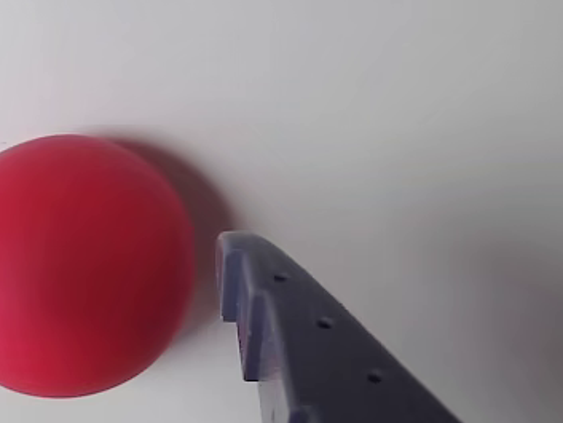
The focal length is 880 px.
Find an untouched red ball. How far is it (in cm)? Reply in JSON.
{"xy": [61, 262], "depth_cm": 17.5}
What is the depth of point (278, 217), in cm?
22.9
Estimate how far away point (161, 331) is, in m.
0.187
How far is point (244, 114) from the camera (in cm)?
22.9
